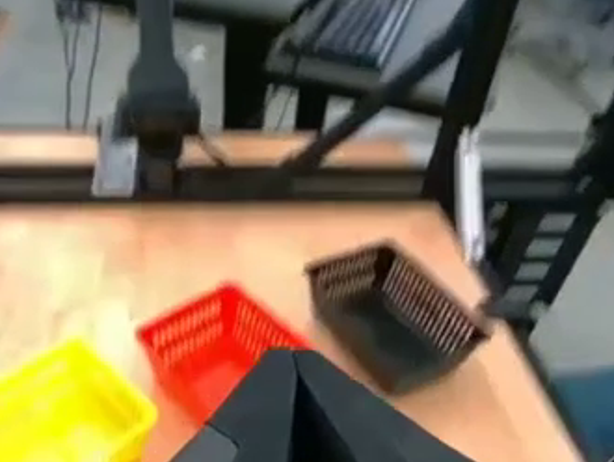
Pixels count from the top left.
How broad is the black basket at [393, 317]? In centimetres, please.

15.8

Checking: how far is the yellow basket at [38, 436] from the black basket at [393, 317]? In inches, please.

14.2

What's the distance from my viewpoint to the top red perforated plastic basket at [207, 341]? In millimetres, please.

577

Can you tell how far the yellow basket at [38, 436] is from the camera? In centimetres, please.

49.5

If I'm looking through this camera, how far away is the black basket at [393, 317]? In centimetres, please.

62.3

